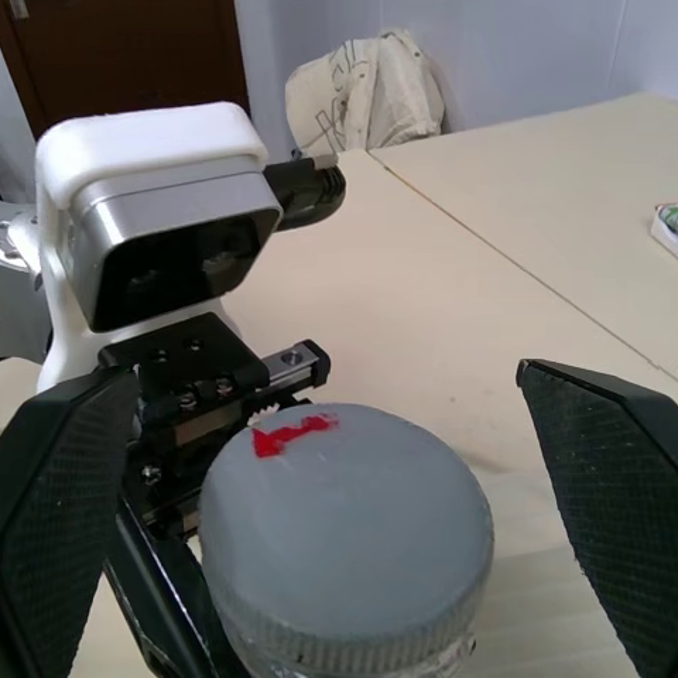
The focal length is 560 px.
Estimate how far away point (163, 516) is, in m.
0.127
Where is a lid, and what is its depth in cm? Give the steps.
Location: (346, 524)
Endpoints: (201, 540), (493, 540)
Size in the image = 493 - 201 = 292 px
True size ≈ 4.4 cm
Depth = focal length × true size / size in the image = 560 × 4.4 / 292 = 8.4 cm
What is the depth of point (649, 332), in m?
0.348
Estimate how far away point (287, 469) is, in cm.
8.9
